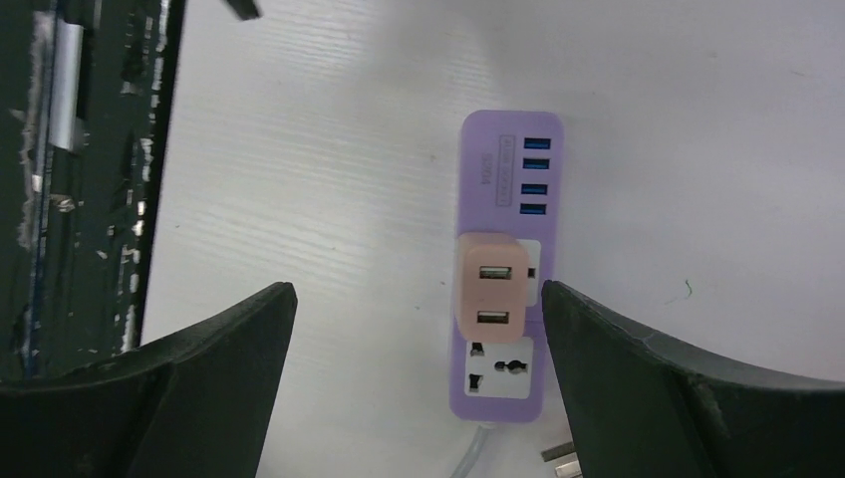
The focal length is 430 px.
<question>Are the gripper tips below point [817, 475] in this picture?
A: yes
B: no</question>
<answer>B</answer>
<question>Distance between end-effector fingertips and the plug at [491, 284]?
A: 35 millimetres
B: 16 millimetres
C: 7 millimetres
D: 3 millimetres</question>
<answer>A</answer>
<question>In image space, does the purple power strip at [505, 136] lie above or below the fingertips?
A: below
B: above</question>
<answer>B</answer>
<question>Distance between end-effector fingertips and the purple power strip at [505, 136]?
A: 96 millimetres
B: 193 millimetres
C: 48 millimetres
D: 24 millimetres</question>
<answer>A</answer>
